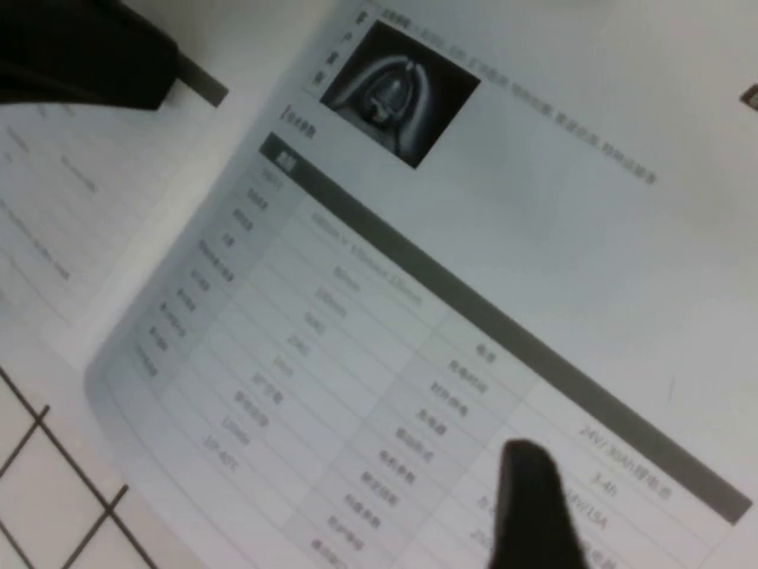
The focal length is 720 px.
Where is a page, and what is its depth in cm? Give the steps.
Location: (471, 192)
Endpoints: (154, 284), (749, 284)
Size in pixels = 749 - 154 = 595 px
Physical size ≈ 19.0 cm
Distance = focal length * physical size / size in pixels = 720 * 19.0 / 595 = 23.0 cm
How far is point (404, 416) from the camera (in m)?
0.221
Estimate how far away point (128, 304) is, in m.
0.261
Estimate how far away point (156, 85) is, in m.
0.243
